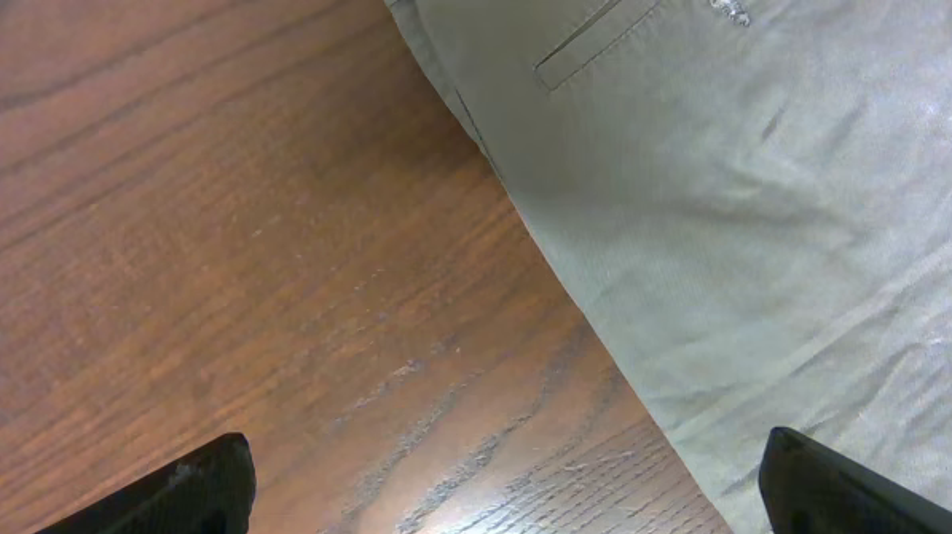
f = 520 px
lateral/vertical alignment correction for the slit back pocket The move is 38 millimetres to the right and 77 millimetres up.
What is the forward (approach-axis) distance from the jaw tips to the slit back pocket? 138 millimetres or so.
